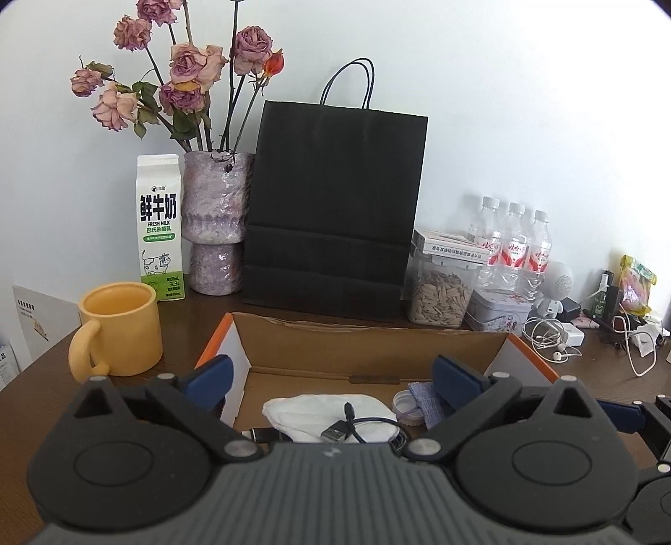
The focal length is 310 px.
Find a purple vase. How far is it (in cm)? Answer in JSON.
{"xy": [216, 222], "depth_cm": 45.9}
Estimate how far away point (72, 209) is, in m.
0.58
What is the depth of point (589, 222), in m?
0.54
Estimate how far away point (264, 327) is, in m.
0.32
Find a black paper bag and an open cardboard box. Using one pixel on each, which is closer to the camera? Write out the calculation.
Black paper bag: pixel (335, 205), depth ~ 45.8 cm
Open cardboard box: pixel (369, 335), depth ~ 32.3 cm
Comparison: 32.3 < 45.8
Closer to the camera: open cardboard box
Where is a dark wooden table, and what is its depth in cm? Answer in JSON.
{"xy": [176, 335], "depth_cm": 37.6}
